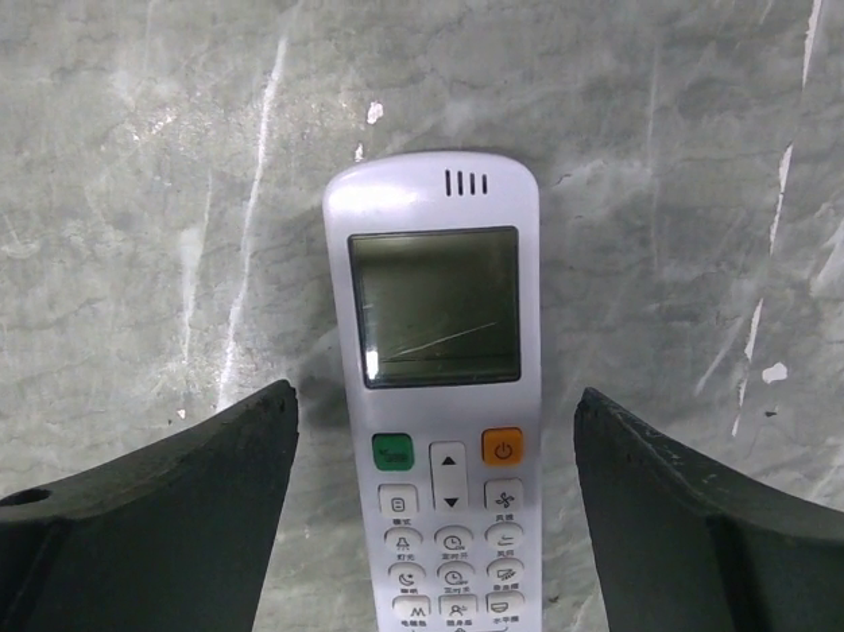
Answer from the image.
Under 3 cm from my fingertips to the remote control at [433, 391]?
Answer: Yes.
